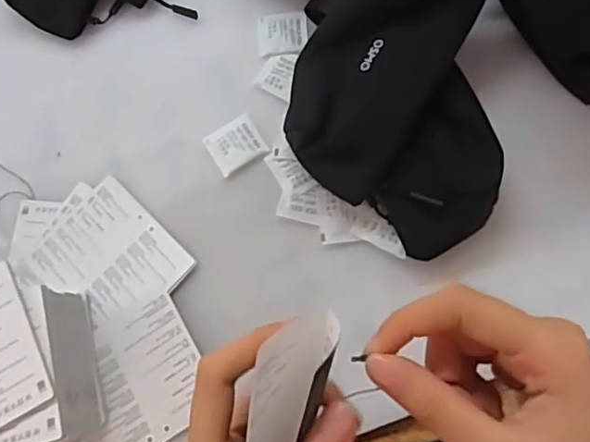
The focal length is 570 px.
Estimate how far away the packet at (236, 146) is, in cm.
44.9
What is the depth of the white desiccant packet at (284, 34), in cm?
48.7
